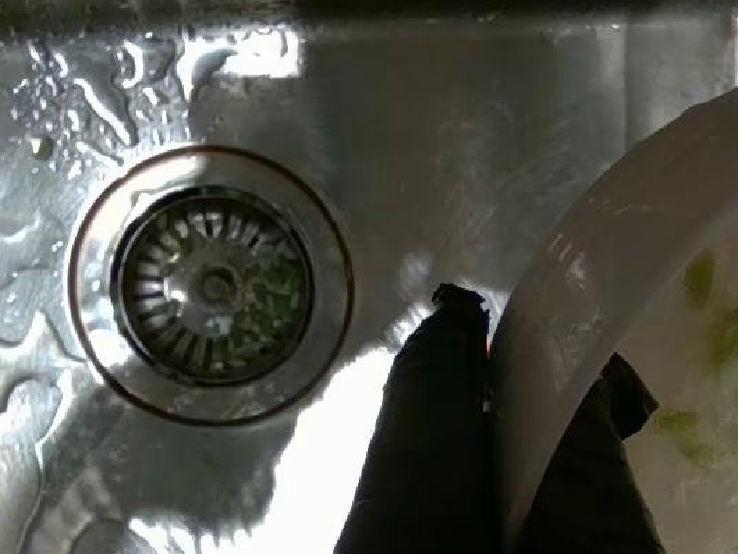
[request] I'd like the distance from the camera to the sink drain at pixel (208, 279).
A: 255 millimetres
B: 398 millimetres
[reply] B
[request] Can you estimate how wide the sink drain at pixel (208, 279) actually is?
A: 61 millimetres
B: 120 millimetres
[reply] B
